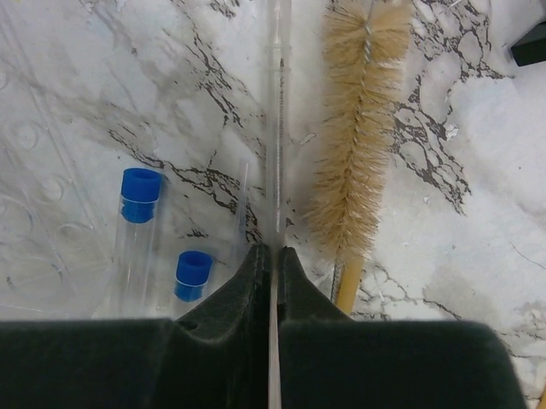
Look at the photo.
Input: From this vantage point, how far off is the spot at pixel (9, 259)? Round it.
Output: about 6 inches
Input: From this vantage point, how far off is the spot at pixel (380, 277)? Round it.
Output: about 7 inches
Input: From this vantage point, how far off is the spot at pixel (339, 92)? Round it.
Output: about 5 inches
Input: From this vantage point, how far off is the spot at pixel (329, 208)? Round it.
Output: about 6 inches
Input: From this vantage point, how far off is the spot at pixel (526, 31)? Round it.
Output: about 5 inches
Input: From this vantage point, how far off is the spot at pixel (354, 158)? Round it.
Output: about 6 inches
